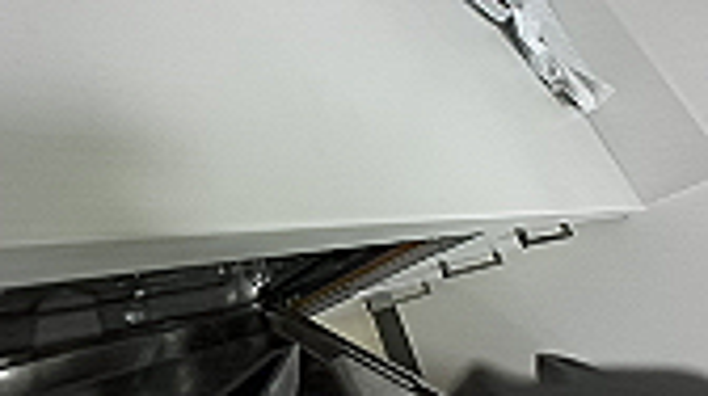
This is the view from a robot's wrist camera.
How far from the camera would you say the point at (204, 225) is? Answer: About 14.8 centimetres.
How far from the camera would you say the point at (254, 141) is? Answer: About 18.9 centimetres.
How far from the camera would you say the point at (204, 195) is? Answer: About 15.4 centimetres.
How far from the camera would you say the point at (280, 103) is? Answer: About 21.5 centimetres.
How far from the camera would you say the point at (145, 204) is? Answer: About 13.6 centimetres.
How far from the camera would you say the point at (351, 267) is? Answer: About 75.8 centimetres.
